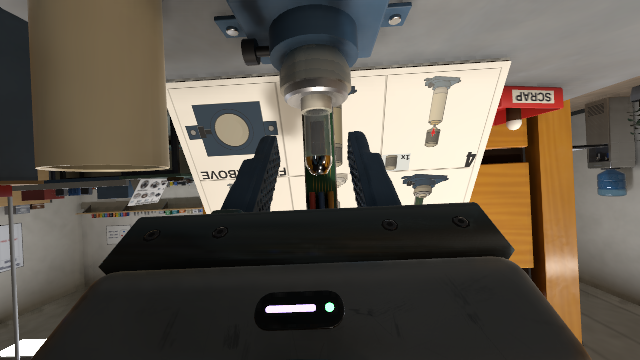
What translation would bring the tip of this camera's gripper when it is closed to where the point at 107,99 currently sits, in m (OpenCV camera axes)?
(-0.101, -0.018, -0.042)

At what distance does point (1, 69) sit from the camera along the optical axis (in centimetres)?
120.1

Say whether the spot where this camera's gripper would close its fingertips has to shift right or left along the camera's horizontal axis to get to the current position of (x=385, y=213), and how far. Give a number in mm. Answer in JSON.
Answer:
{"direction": "right", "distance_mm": 25}

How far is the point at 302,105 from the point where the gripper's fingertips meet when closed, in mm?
45

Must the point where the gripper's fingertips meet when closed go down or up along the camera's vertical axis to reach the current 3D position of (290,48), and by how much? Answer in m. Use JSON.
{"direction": "up", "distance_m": 0.076}

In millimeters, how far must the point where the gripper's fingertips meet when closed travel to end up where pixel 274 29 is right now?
93

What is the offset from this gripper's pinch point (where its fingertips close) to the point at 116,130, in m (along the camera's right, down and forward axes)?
(-0.098, -0.003, -0.040)

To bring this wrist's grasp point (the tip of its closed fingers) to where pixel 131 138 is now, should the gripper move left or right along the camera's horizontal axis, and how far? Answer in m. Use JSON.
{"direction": "left", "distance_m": 0.094}

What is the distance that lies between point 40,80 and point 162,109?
49 millimetres

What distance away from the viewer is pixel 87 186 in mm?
2485

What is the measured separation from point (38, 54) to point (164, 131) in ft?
0.193

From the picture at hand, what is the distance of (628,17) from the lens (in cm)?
21.9

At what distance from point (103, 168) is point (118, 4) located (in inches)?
3.86

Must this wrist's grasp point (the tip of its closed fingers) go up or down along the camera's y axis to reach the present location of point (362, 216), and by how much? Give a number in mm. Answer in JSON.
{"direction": "down", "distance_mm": 33}

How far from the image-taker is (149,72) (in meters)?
0.138

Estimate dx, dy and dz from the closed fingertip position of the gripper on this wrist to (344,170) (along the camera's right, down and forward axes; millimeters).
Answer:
(40, 8, 193)

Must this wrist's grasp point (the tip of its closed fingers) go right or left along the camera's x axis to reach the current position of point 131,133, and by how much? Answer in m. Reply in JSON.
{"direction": "left", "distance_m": 0.094}

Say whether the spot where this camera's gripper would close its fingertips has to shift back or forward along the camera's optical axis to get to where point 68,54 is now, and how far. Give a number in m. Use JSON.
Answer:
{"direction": "back", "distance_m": 0.048}

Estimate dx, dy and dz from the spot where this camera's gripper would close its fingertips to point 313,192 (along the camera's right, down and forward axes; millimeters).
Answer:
(-1, 33, 48)

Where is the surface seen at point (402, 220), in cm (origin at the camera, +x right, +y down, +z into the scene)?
(2.5, 1.2, 7.3)
